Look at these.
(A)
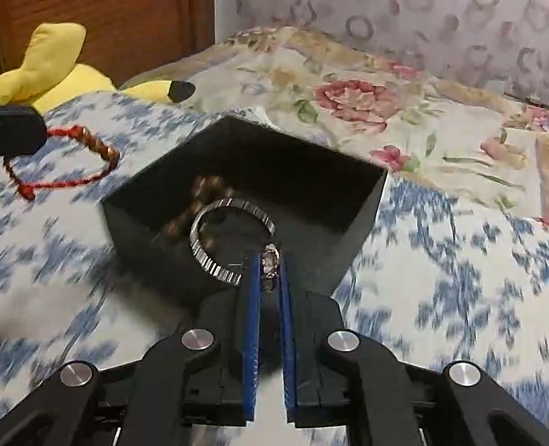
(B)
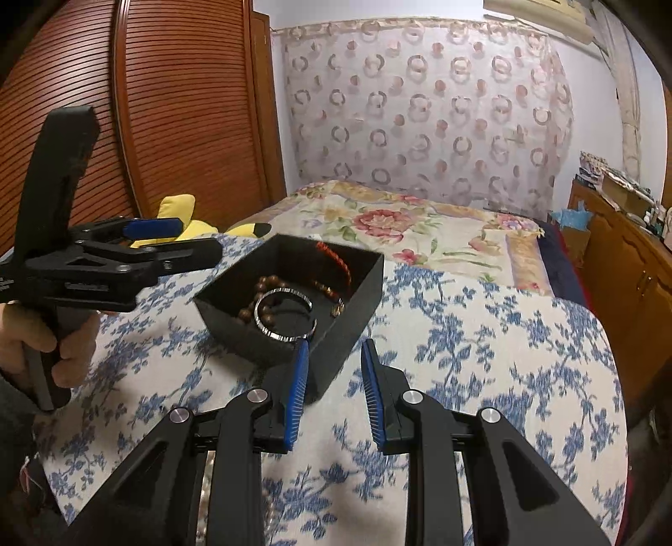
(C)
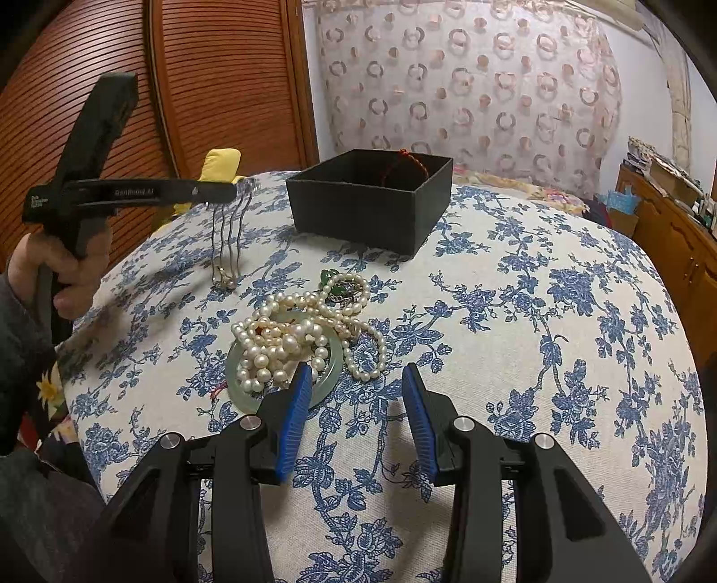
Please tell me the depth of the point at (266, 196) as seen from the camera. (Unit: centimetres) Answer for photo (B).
135.4 centimeters
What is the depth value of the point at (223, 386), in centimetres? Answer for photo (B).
19.6 centimeters
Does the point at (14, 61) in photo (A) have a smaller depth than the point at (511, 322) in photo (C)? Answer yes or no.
No
